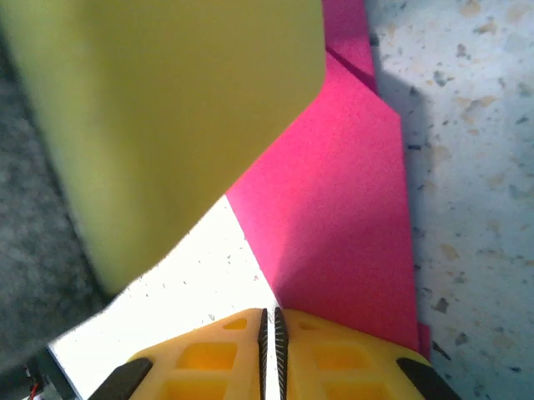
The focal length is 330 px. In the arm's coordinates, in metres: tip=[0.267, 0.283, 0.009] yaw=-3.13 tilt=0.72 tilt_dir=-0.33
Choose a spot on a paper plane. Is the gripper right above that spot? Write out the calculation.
Paper plane: at (342, 208)
Spot straight below the gripper: (280, 318)
Offset right in the image ~ 0.021 m
Offset up in the image ~ 0.037 m
Image right, in the arm's axes = (cos(yaw), sin(yaw)) = (cos(-3.13), sin(-3.13)) = (-1.000, -0.012)
Image up, in the arm's axes = (-sin(yaw), cos(yaw)) = (0.012, -1.000)
Move = offset right * image right + offset up * image up = 0.021 * (-1.000, -0.012) + 0.037 * (0.012, -1.000) = (-0.021, -0.037) m
Goal = tip + move = (0.267, 0.283) + (-0.021, -0.037) = (0.246, 0.246) m
Distance to move = sqrt((-0.021)**2 + (-0.037)**2) = 0.043 m
Lined up (within 0.02 m)? 0.043 >= 0.02, so no
